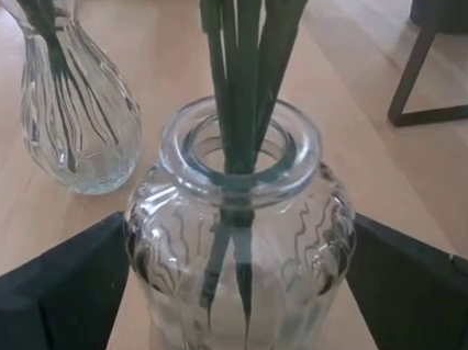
If the box drawn around the ribbed bottle vase near (70, 94) is expanded until it covers the round jar vase near (237, 247) too, which vertical edge of the box stays where it was, the right or left one?
Answer:
left
Pulled directly away from the camera, would the round jar vase near (237, 247) lead the way ahead of the ribbed bottle vase near (70, 94)?
Answer:
no
If this shot were displayed unmirrored, unlike a selfie preview, is the round jar vase near (237, 247) on the left or right of the ribbed bottle vase near (70, 94)?
Answer:
right
To drag a selection box from the center of the round jar vase near (237, 247) to the center of the ribbed bottle vase near (70, 94) in top-origin pixel coordinates, would the y displacement be positive or negative?
Answer:
negative
In 'the round jar vase near (237, 247) is ___ the camera than the ribbed bottle vase near (70, 94)', which phrase, farther from or closer to, would make the sentence right?
Answer:
closer to
